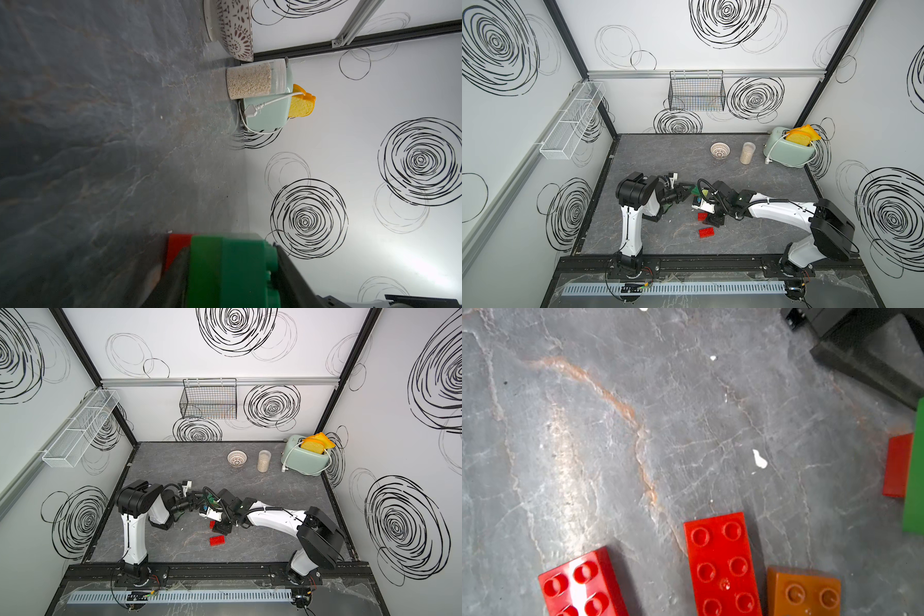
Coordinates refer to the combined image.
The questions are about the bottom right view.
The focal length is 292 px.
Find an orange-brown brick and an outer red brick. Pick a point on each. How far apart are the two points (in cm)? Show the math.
Orange-brown brick: pixel (804, 601), depth: about 14.3 cm
Outer red brick: pixel (567, 597), depth: about 14.7 cm
Offset across the image: about 11.8 cm
Depth offset = 14.7 - 14.3 = 0.4 cm
Total distance = sqrt(offset across the image^2 + depth offset^2) = sqrt(11.8^2 + 0.4^2) = 11.8 cm
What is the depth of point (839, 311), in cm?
13.0
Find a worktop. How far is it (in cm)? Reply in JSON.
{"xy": [592, 388], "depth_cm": 17.8}
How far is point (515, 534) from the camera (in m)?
0.170
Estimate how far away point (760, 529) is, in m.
0.167
